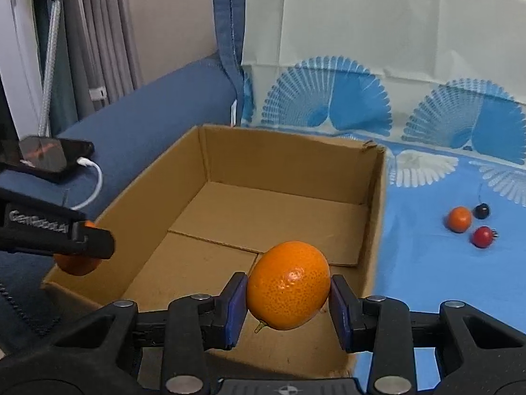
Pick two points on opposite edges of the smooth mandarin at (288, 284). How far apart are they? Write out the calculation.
True size: about 3.5 cm
Edges: (282, 330), (295, 241)
Apparent size = sqrt((295 - 282)^2 + (330 - 241)^2) = 90 px
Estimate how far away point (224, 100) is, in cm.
68.0
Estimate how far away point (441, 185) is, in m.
0.58
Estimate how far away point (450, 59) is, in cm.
59.2
